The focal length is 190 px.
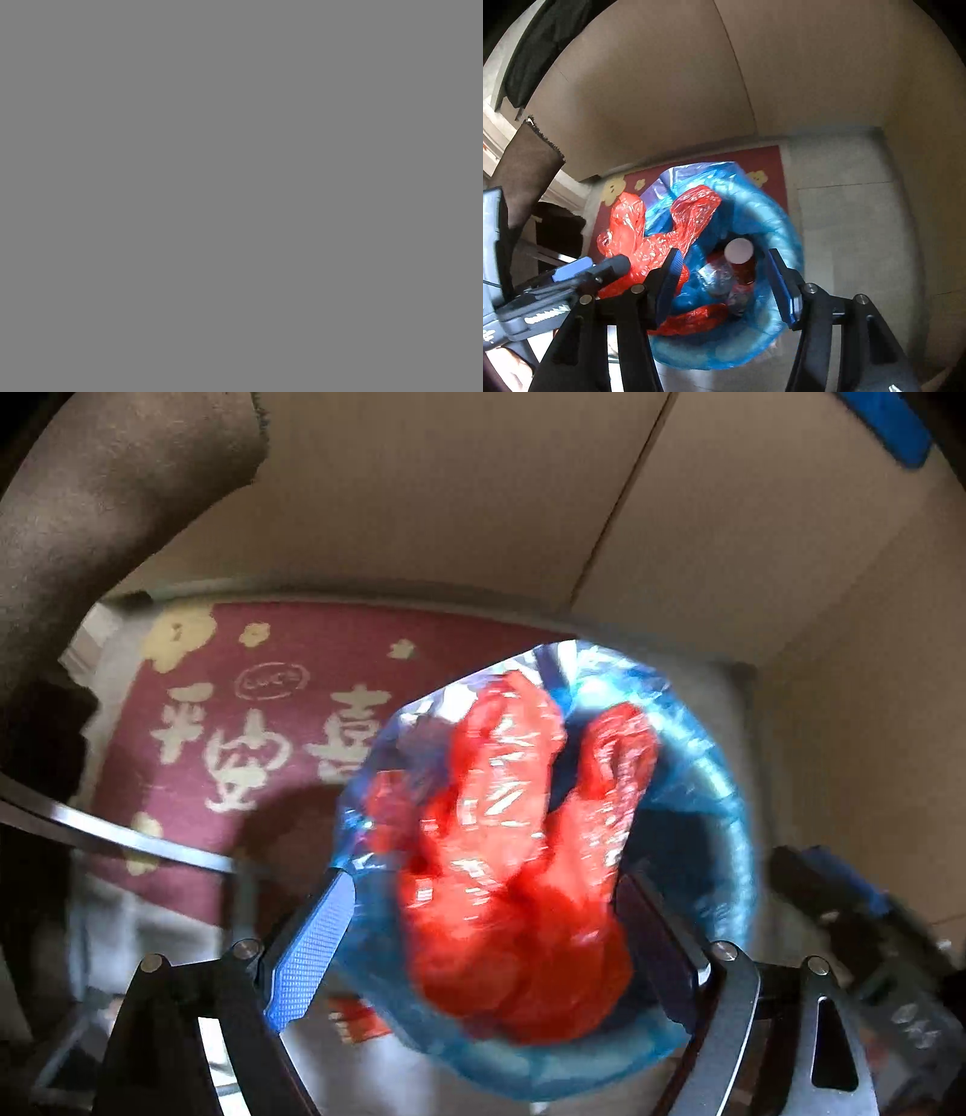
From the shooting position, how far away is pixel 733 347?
14.4 cm

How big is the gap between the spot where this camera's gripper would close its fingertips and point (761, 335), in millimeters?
96

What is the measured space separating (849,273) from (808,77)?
484mm

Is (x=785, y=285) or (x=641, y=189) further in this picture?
(x=641, y=189)

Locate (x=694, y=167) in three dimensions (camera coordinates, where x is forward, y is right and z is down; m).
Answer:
(0.241, -0.038, -0.050)

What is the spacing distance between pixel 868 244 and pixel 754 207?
15.83 inches

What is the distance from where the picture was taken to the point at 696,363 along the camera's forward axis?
0.139 m

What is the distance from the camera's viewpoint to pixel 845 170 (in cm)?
47.2

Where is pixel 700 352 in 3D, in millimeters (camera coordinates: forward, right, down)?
(147, -23, 154)

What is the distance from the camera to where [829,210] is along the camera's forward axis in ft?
1.470

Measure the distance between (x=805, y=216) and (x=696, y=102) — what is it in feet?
1.362

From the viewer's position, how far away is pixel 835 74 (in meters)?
0.297

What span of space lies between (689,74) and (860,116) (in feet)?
1.584

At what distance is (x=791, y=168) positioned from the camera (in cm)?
53.5

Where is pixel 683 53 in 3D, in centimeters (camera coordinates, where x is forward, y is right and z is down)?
(29.8, -8.6, -32.7)

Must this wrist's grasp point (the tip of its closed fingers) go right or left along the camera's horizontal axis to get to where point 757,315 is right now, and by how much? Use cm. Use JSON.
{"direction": "right", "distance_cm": 3.2}

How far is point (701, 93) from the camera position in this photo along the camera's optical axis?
0.399 metres

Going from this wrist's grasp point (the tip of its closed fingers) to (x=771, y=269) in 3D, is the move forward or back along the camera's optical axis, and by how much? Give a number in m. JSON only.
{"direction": "back", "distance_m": 0.028}

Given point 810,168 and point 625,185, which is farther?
point 625,185

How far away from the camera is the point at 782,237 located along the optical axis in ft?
0.584

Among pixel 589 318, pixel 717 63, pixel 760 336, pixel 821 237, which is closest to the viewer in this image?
pixel 589 318

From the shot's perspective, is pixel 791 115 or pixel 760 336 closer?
pixel 760 336

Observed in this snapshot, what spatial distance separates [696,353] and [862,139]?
0.719 metres

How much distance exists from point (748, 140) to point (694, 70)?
33.7 cm

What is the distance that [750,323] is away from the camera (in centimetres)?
15.6

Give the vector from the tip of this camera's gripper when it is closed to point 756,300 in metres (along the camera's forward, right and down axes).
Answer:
(0.039, 0.032, 0.060)

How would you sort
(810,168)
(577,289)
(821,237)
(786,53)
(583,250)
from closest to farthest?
(577,289) < (786,53) < (821,237) < (810,168) < (583,250)
